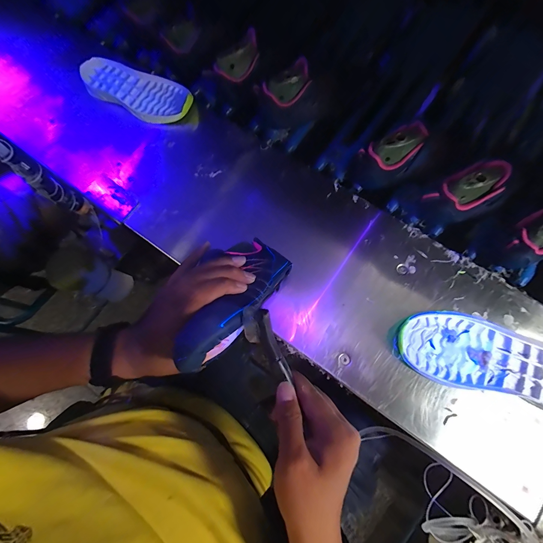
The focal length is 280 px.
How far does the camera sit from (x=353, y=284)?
0.403 meters

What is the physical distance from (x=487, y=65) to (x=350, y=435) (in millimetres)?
735

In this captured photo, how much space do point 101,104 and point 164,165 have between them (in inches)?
7.13

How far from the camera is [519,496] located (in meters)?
0.330

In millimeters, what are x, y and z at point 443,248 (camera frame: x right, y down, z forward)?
(246, -33, 404)

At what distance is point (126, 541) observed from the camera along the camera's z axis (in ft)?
0.671

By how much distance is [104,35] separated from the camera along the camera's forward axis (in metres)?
0.576

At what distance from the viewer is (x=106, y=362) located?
0.319 m

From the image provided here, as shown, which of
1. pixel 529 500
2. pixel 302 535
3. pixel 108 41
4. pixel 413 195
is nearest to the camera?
pixel 302 535

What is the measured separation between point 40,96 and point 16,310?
50.7 centimetres

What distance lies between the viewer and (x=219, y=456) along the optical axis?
0.316 metres

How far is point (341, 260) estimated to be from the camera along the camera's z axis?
1.374ft

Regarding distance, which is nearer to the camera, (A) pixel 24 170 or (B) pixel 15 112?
(A) pixel 24 170

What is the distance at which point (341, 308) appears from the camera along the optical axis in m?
0.394

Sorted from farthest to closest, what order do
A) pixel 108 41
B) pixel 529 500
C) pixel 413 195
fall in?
pixel 108 41, pixel 413 195, pixel 529 500

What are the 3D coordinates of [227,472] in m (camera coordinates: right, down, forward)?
(-0.048, 0.217, 0.305)

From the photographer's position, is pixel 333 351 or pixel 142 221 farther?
pixel 142 221

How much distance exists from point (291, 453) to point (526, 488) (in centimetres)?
32.2

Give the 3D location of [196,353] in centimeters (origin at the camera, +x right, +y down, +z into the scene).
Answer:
(-6.6, 7.2, 24.8)

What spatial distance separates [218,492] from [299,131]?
1.745 ft

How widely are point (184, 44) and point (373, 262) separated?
0.487 metres

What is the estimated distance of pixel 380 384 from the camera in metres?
0.366

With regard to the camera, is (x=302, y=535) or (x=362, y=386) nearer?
(x=302, y=535)
